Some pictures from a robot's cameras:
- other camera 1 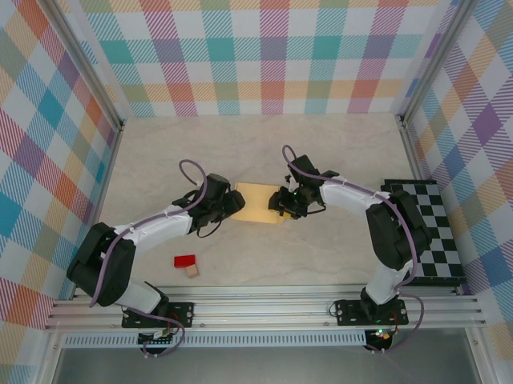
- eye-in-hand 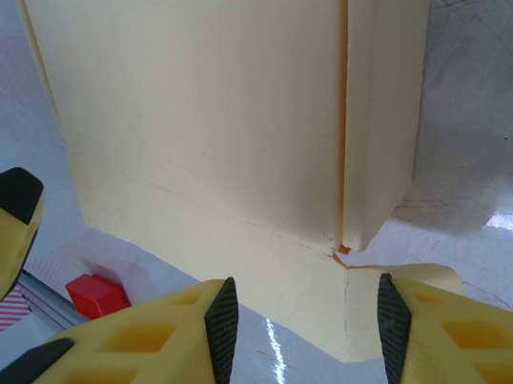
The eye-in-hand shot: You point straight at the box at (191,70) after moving 32 mm to the left and 48 mm up.
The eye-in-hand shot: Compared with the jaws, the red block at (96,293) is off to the left.
